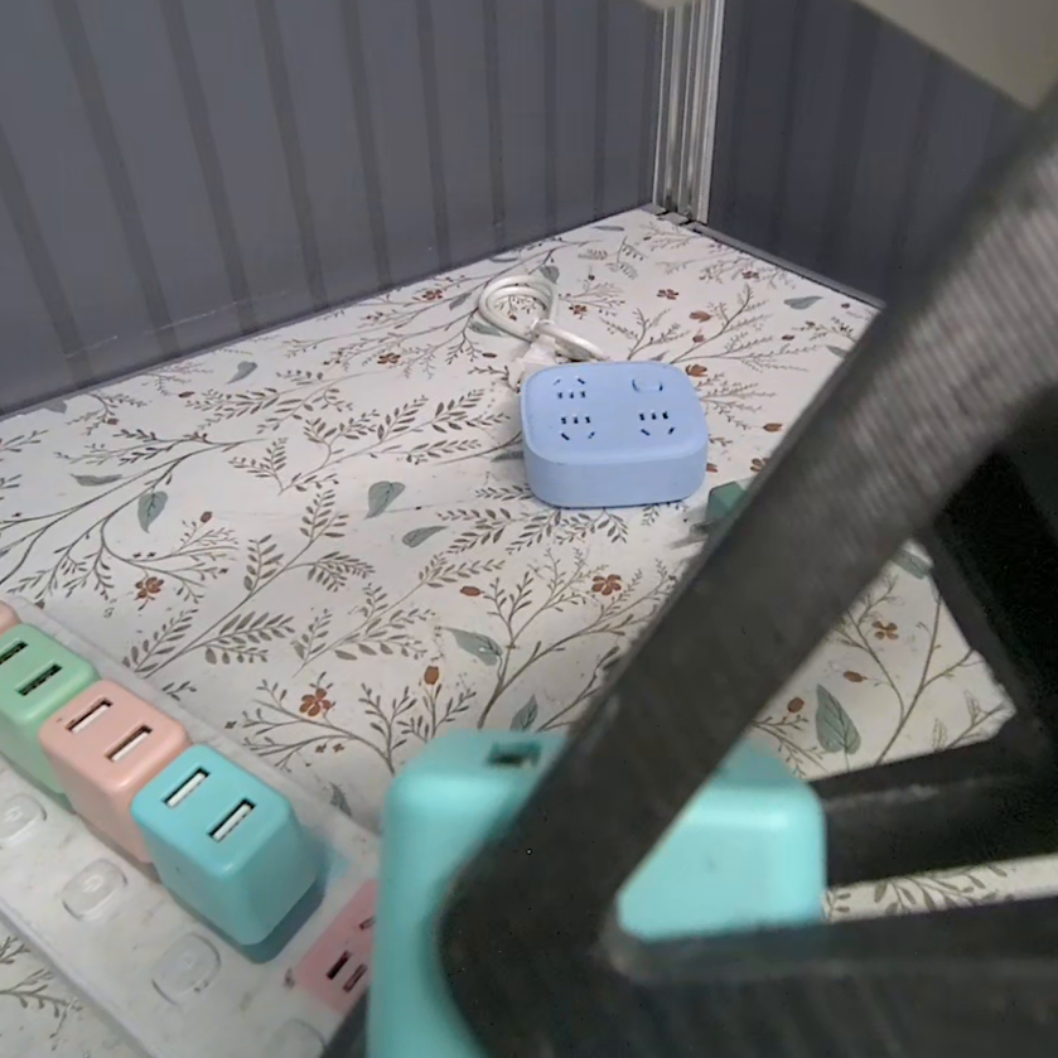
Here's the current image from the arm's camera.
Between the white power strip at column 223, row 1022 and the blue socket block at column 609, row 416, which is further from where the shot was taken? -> It would be the blue socket block.
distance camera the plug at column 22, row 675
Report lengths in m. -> About 0.257 meters.
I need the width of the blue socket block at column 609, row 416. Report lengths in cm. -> Somewhere near 9.5 centimeters.
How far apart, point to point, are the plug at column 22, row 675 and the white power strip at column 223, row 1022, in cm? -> Looks like 11.5 centimeters.
